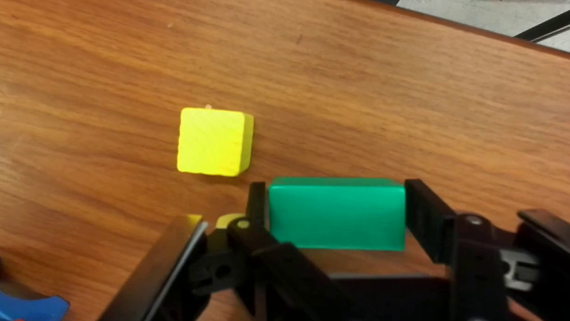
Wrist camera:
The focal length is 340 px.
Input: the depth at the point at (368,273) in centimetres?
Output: Around 19.2 centimeters.
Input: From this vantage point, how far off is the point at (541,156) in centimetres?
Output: It's 18.3 centimeters away.
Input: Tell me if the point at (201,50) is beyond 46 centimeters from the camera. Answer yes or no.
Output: No.
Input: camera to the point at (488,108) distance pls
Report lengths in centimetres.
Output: Estimated at 18.2 centimeters.
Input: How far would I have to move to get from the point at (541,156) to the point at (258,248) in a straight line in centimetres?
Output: approx 16.8 centimeters
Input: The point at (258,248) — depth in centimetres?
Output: 10.0 centimeters from the camera.
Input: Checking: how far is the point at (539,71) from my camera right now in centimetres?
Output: Somewhere near 17.9 centimeters.
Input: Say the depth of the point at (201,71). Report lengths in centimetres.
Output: 19.1 centimeters.
